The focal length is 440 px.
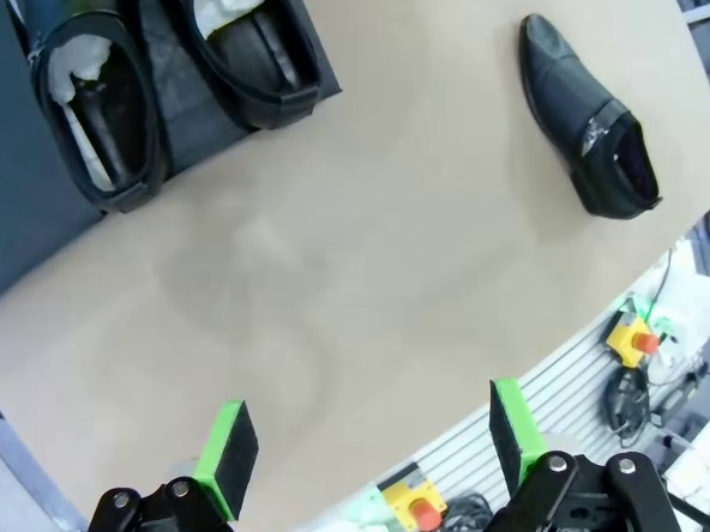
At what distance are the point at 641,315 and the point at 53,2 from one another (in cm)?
95.5

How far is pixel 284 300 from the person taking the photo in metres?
0.420

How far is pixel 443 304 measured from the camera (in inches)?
18.35

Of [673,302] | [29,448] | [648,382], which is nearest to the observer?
[29,448]

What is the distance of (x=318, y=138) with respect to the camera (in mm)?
411

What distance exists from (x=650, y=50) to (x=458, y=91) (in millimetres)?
406

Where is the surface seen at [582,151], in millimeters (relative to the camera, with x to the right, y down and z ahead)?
(258, -132, 438)

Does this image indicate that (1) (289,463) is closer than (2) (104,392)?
No

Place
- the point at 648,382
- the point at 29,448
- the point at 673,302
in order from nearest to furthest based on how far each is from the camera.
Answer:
the point at 29,448 → the point at 673,302 → the point at 648,382

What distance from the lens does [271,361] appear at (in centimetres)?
42.2

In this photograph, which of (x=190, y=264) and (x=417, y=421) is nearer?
(x=190, y=264)

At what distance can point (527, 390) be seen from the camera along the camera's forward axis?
2.225 ft

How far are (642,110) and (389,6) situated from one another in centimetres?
41.6

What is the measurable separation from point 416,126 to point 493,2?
205mm

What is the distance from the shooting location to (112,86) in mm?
258

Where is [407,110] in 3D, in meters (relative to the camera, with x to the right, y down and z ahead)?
(0.054, -0.162, 0.432)

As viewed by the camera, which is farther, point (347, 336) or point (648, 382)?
point (648, 382)

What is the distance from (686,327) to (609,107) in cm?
52.2

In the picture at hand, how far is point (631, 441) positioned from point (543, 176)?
25.34 inches

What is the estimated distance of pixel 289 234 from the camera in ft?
1.358

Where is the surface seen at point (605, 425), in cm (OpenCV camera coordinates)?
(51.4, 32.8, 75.0)

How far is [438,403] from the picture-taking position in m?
0.479

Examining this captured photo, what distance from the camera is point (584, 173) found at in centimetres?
45.7
